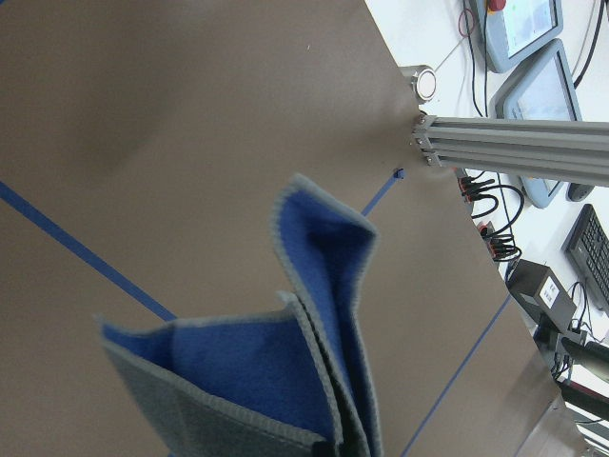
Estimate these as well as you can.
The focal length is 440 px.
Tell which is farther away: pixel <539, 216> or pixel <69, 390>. pixel <539, 216>
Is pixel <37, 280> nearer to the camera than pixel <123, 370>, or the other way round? pixel <123, 370>
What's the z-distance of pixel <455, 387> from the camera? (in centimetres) 79.8
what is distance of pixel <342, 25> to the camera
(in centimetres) 49.3
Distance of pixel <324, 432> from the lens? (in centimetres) 16.6
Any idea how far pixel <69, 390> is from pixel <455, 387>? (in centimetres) 63.7
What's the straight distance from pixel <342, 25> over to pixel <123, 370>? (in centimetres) 42.4
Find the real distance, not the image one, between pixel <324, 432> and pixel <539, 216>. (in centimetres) 103.2
